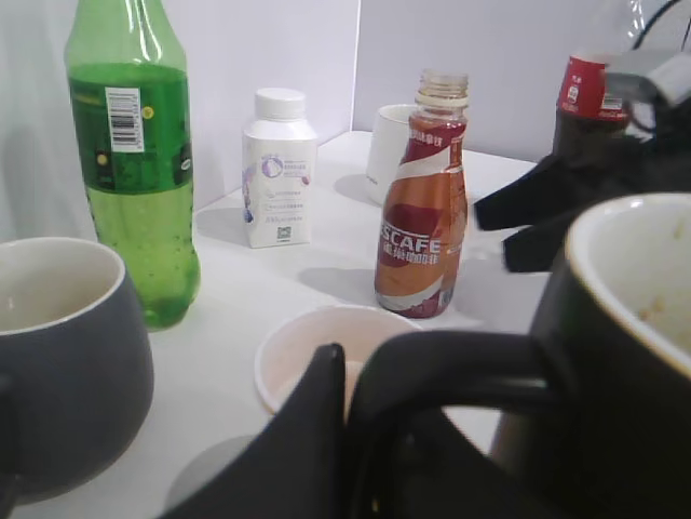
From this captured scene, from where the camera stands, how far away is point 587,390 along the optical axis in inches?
2.68

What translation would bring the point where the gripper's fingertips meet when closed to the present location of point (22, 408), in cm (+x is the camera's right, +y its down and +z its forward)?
(-12.4, 3.1, 8.1)

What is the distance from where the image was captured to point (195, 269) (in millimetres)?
340

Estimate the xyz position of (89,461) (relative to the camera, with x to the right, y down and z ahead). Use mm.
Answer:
(-111, 95, 231)

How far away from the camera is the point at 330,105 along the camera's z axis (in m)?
0.708

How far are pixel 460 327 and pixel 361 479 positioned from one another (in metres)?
0.286

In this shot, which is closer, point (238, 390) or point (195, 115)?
point (238, 390)

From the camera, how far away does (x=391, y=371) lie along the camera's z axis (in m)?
0.078

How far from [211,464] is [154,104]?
0.585ft

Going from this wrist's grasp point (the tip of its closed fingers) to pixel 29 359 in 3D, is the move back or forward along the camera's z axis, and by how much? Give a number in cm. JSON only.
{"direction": "forward", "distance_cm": 7.8}

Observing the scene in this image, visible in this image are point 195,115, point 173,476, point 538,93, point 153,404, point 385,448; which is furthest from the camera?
point 538,93

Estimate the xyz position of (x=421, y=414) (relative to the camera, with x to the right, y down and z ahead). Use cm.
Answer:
(1.2, 2.8, 8.5)

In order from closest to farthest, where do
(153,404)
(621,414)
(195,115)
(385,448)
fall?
(621,414), (385,448), (153,404), (195,115)

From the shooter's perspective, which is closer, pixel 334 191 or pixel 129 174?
pixel 129 174

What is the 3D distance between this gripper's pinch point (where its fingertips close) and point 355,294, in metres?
0.265

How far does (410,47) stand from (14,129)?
52.5 cm

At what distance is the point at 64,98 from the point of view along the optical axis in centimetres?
34.5

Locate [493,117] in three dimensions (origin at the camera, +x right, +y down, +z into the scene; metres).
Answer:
(0.198, -0.165, 0.713)

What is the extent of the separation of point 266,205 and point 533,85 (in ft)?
1.418

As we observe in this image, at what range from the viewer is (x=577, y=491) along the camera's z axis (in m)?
0.073

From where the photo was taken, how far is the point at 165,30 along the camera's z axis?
0.908ft

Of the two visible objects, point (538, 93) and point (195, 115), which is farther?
point (538, 93)

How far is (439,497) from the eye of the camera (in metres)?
0.065

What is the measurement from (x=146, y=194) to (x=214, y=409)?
12.0 centimetres

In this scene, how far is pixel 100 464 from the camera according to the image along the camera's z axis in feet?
0.783

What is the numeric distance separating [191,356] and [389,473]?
0.264 m

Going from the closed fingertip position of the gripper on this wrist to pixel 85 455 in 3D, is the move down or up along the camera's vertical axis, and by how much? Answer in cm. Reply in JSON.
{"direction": "down", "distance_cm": 6.0}
